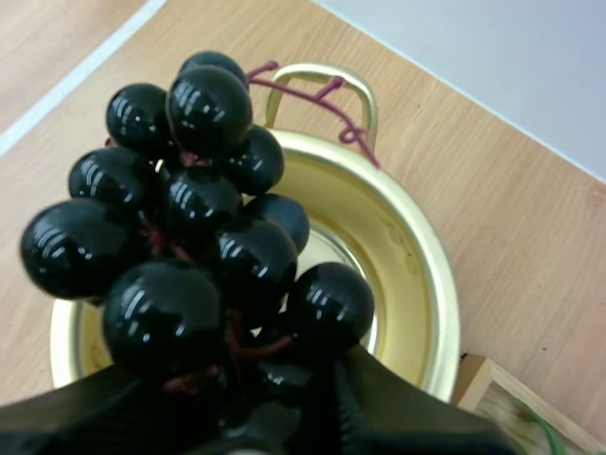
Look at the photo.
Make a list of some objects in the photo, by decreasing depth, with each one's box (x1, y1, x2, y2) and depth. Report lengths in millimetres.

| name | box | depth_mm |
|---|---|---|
| wooden box | [452, 355, 606, 455] | 185 |
| gold metal pot | [51, 64, 459, 401] | 181 |

